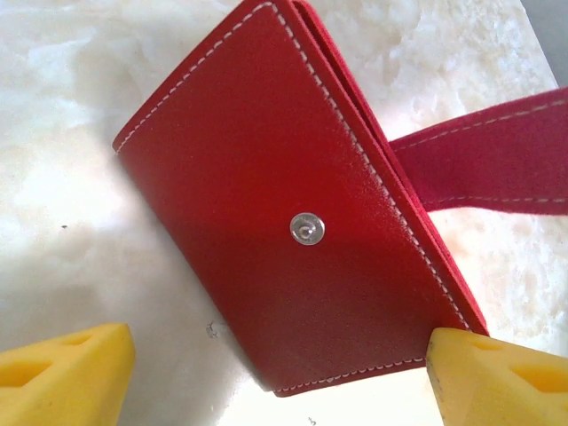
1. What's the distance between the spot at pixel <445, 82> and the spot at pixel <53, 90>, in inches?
9.9 in.
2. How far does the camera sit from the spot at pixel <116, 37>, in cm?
12.8 cm.
